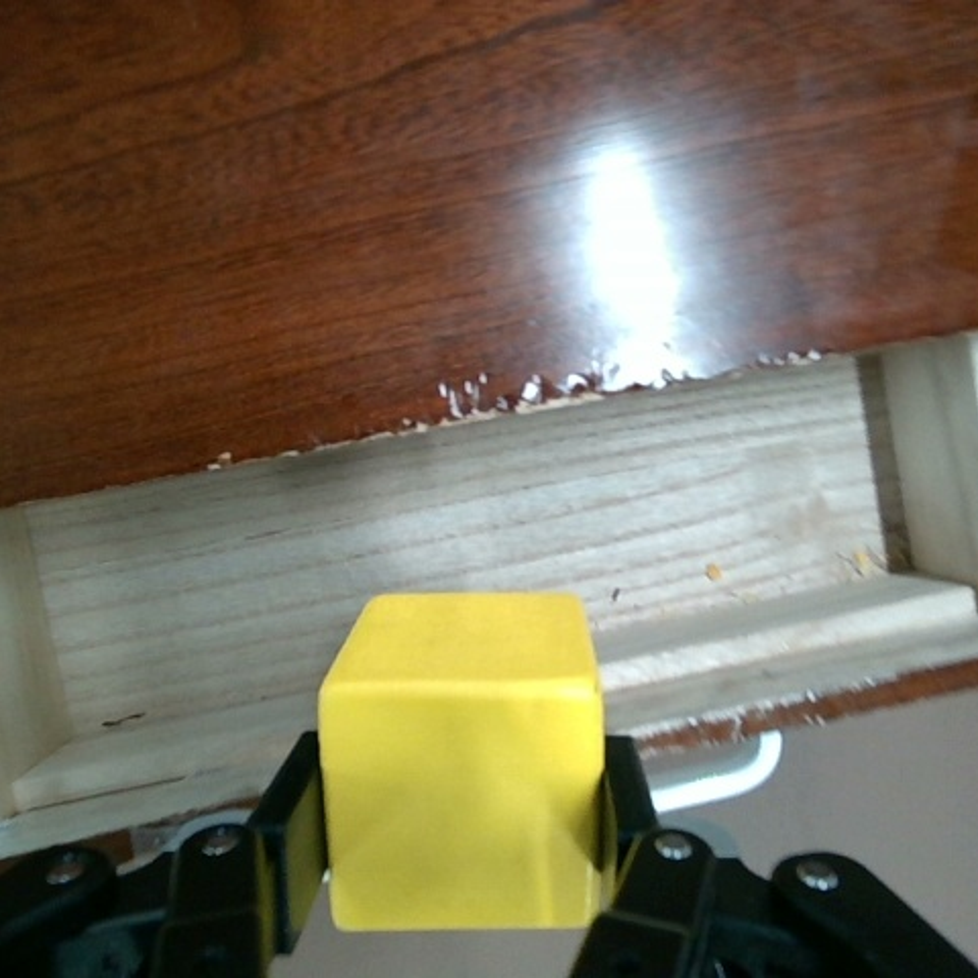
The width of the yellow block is 4.9cm.
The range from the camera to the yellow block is 13.7cm.
